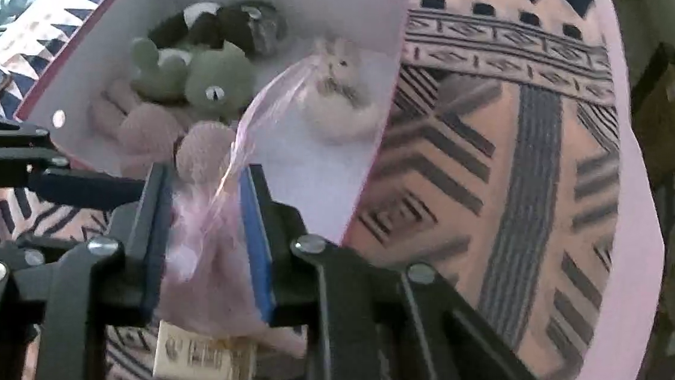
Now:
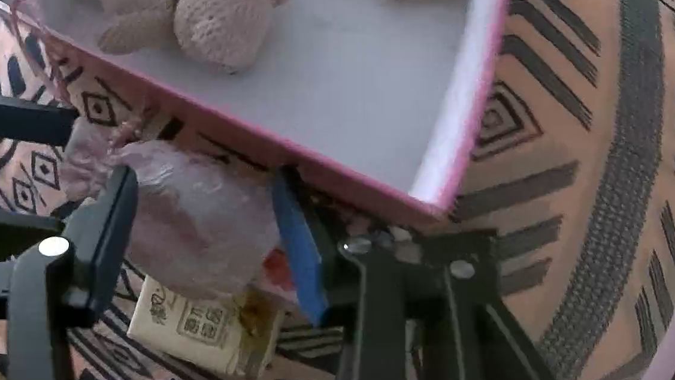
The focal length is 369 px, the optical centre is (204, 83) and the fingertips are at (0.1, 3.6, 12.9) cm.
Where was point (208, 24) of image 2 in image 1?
[200, 168]
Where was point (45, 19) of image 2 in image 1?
[70, 146]
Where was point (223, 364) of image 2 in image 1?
[222, 379]
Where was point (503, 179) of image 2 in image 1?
[406, 257]
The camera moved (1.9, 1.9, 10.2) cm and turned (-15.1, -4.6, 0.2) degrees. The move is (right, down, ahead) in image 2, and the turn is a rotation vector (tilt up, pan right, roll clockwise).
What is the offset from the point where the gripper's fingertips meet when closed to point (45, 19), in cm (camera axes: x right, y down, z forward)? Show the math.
Match in image 1: (70, 146)
Lens distortion: small
With the camera's turn undone = (70, 146) rotated by (15.1, 4.6, -0.2) degrees = (104, 48)
Parallax in x = 104 - 45 = 59 px
Pixels from centre = 104 - 204 = -100 px
Depth = (focal length * move right - pixels from centre * move ahead) / parallax = (369 * 1.9 - (-100) * 10.2) / 59 = (701.1 - (-1020)) / 59 = 1721.1 / 59 = 29.2 cm
Right of the camera ~ -13.6 cm
Down from the camera ~ -5.5 cm
From the fingertips = (right, down, depth) - fingertips = (-13.6, -5.5, 29.2) - (0.1, 3.6, 12.9) = (-13.7, -9.1, 16.3) cm
Between the fingers? no
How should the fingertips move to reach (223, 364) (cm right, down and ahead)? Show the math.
Match in image 1: (222, 379)
Lens distortion: too large to triangulate
Depth by eye ~ 13.9 cm
Right of the camera ~ 0.9 cm
Down from the camera ~ 13.5 cm
From the fingertips = (right, down, depth) - fingertips = (0.9, 13.5, 13.9) - (0.1, 3.6, 12.9) = (0.8, 9.9, 1.0) cm
Between the fingers? no
